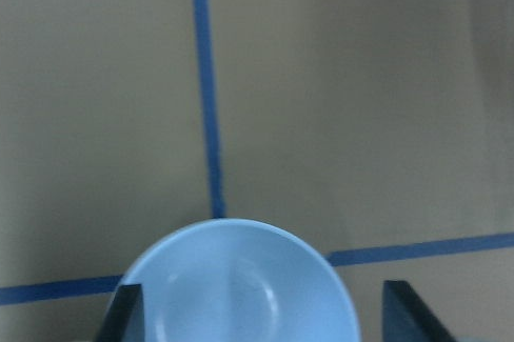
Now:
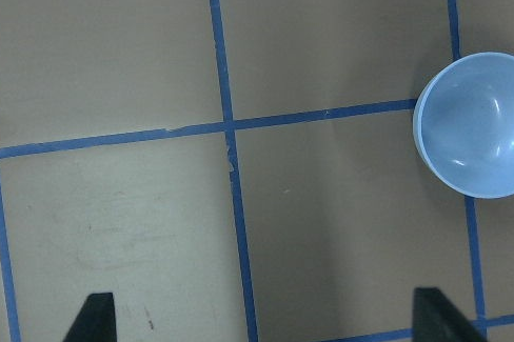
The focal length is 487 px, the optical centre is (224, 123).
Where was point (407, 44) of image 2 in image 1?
[135, 181]
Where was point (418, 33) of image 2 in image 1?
[155, 163]
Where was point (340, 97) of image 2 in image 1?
[15, 267]
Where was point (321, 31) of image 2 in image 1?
out of view
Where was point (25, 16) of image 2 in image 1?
out of view
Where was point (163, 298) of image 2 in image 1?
out of view
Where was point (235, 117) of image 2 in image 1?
out of view
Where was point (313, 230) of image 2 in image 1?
out of view
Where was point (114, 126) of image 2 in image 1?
out of view
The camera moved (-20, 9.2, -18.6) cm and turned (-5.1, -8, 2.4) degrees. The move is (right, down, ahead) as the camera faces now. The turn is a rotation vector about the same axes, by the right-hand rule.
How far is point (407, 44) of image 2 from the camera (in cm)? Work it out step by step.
Match in image 1: (135, 181)
Lens distortion: small
With the camera's turn undone = (135, 181) rotated by (5.1, 8, -2.4) degrees = (206, 139)
Shift in x = 206 − 407 = -201 px
Pixels from centre = 206 − 224 = -18 px
Depth = (focal length × move right − pixels from centre × move ahead) ÷ shift = (487 × (-20) − (-18) × (-18.6)) ÷ (-201) = (-9740 − 334.8) ÷ (-201) = -10074.8 ÷ (-201) = 50.1 cm
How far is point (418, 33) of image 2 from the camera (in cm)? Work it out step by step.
Match in image 1: (155, 163)
Lens distortion: small
With the camera's turn undone = (155, 163) rotated by (5.1, 8, -2.4) degrees = (224, 121)
Shift in x = 224 − 418 = -194 px
Pixels from centre = 224 − 224 = 0 px
Depth = (focal length × move right − pixels from centre × move ahead) ÷ shift = (487 × (-20) − 0 × (-18.6)) ÷ (-194) = (-9740 − 0) ÷ (-194) = -9740 ÷ (-194) = 50.2 cm
